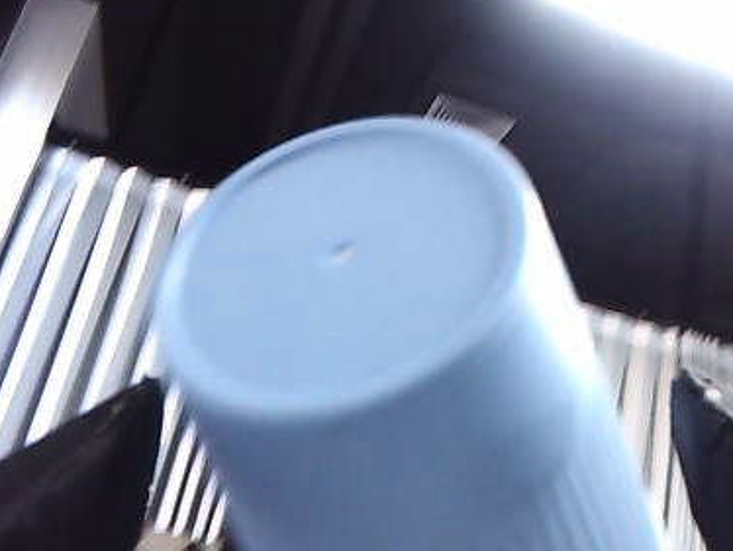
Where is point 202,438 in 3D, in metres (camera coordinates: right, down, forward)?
(-0.021, 0.021, 0.121)

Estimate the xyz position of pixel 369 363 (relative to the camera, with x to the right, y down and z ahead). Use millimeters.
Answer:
(0, 11, 108)

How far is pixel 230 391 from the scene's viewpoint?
0.112m

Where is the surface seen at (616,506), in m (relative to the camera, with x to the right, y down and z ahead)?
(0.036, 0.033, 0.127)

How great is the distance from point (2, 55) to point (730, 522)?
3.222 metres

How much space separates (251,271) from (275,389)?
0.074ft

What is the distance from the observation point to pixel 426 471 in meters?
0.109

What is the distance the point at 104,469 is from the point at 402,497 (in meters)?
0.037

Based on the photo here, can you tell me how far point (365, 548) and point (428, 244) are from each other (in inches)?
1.56

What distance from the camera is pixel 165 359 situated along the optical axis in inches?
4.79

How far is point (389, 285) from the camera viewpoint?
0.382 ft

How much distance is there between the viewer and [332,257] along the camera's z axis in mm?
124

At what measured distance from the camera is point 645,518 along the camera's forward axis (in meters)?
0.136

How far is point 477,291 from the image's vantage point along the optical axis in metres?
0.111

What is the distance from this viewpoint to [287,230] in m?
0.131

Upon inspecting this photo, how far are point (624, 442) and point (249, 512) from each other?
5.9 cm

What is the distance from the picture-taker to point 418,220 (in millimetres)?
123
